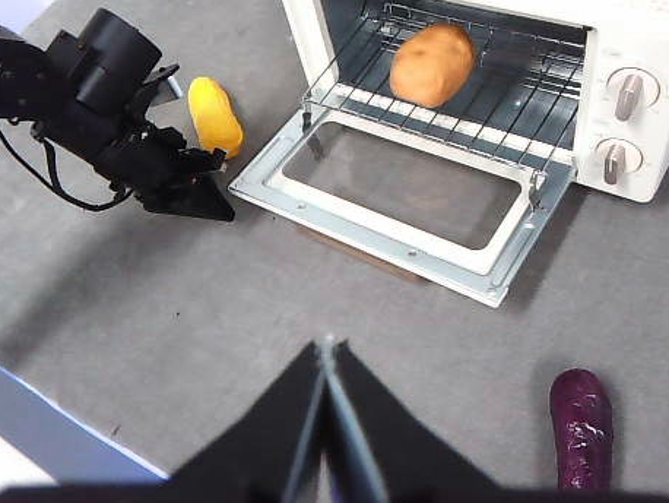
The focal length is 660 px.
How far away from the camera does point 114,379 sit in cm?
60.9

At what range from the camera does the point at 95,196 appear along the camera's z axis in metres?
0.746

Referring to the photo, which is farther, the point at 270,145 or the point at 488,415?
the point at 270,145

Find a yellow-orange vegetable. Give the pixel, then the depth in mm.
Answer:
(213, 114), 730 mm

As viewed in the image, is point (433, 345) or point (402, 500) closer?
point (402, 500)

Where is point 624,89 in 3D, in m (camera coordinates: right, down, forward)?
(0.211, -0.118, 0.479)

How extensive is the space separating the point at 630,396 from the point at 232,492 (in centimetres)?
52.2

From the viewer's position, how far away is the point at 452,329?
57.5 cm

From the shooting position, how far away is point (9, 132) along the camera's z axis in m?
0.839

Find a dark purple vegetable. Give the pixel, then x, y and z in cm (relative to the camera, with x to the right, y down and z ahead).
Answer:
[580,426], at (17.2, 12.2, 46.9)

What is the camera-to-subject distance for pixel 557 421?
0.485 metres

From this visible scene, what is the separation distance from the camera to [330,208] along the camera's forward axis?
0.618 meters

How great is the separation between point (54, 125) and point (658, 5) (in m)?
0.459

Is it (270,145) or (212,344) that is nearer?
(212,344)

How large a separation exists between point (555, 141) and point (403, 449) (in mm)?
561

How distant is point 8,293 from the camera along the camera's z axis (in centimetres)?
69.0

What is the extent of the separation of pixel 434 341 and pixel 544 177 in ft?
0.579

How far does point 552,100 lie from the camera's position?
62.7 cm

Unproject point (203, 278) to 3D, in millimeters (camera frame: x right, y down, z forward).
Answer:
(-130, 27, 655)

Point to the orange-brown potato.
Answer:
[431, 63]
